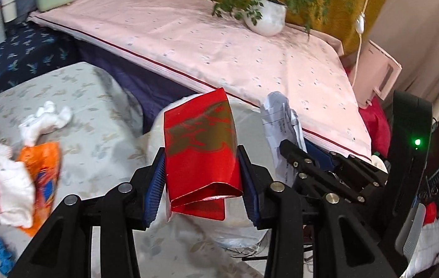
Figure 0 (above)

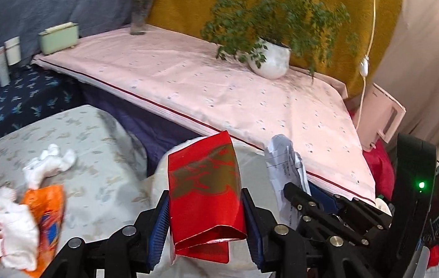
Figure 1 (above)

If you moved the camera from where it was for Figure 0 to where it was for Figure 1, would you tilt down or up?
up

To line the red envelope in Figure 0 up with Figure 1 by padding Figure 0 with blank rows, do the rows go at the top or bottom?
top

